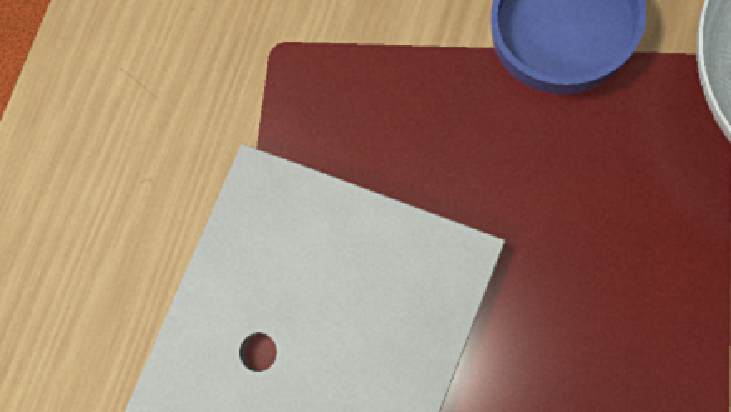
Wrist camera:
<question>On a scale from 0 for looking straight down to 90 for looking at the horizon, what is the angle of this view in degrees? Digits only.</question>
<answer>14</answer>
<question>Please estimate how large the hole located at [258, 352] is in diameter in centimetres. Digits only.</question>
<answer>1.9</answer>
